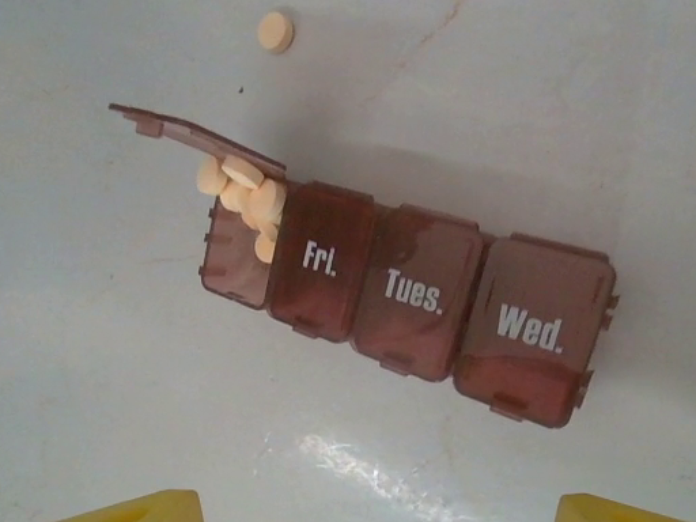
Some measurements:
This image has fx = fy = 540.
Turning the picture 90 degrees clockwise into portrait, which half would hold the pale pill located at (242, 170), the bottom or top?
top
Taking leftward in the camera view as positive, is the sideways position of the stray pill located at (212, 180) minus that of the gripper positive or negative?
positive
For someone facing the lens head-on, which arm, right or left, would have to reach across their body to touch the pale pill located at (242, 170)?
left
